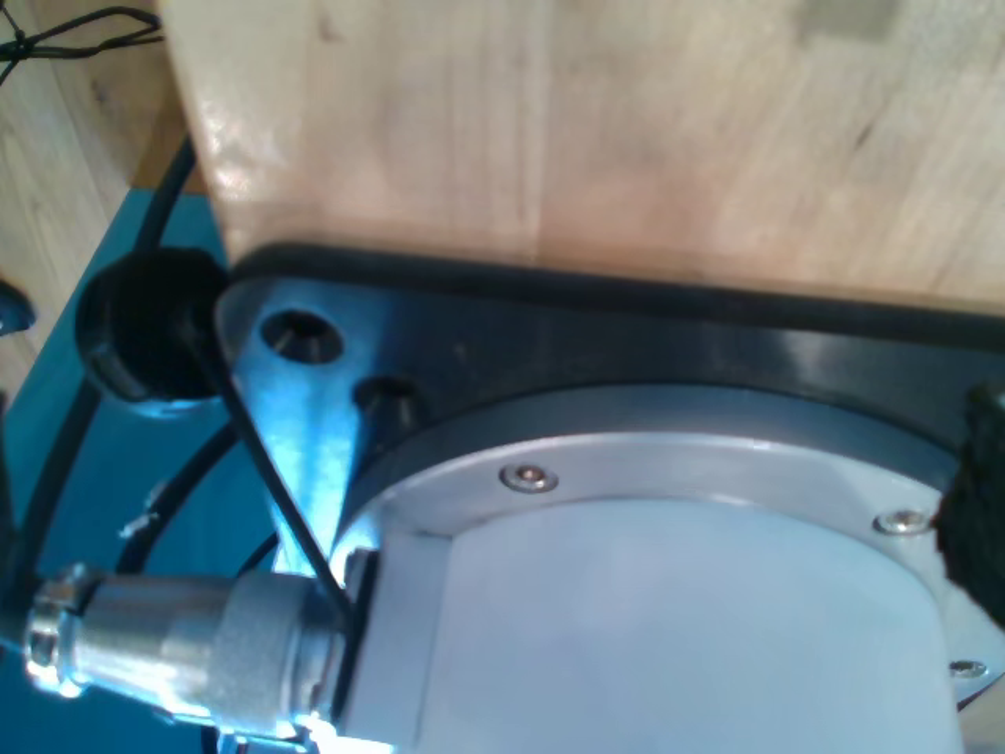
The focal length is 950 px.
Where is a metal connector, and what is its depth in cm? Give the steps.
Location: (187, 646)
Edges: (177, 718), (188, 578)
Apparent size = sqrt((188 - 177)^2 + (718 - 578)^2) = 140 px
Real size: about 2.1 cm
Distance from the camera = focal length * real size / apparent size = 950 * 2.1 / 140 = 14.2 cm
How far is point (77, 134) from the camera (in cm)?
134.7
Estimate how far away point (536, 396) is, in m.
0.132
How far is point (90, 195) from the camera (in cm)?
143.5
